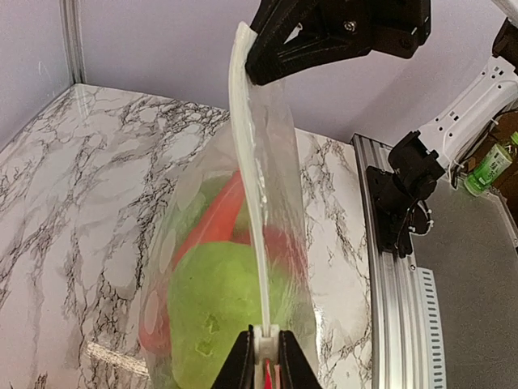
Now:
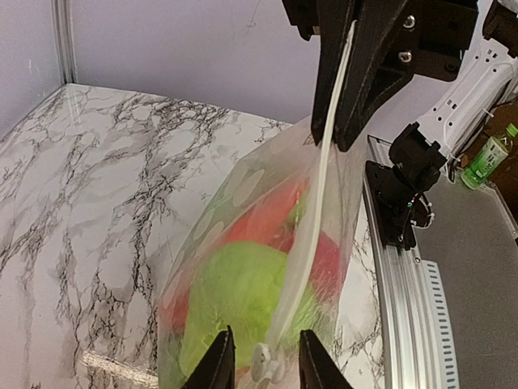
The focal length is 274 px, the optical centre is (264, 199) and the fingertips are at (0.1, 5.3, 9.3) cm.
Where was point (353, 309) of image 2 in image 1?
[344, 314]
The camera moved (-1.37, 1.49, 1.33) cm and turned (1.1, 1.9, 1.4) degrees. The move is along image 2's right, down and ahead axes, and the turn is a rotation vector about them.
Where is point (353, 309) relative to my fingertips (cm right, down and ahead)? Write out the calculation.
Same point in image 1: (344, 314)
Lens distortion: large, but it mostly cancels out here
With the camera's turn undone = (344, 314) rotated by (-1.1, -1.9, -1.4) degrees = (338, 317)
Disparity in x = 338 − 353 = -15 px
Pixels from centre = 338 − 264 = 74 px
Depth = (focal length × move right − pixels from centre × move ahead) ÷ disparity = (274 × (-1.37) − 74 × 1.33) ÷ (-15) = (-375.38 − 98.42) ÷ (-15) = -473.8 ÷ (-15) = 31.6 cm
Right of the camera ≈ 11.3 cm
Down from the camera ≈ 13.9 cm
Offset = (right, down, depth) − fingertips = (11.3, 13.9, 31.6) − (0.1, 5.3, 9.3) = (11.2, 8.6, 22.3) cm
If I closed now, would that point be between the fingertips? no
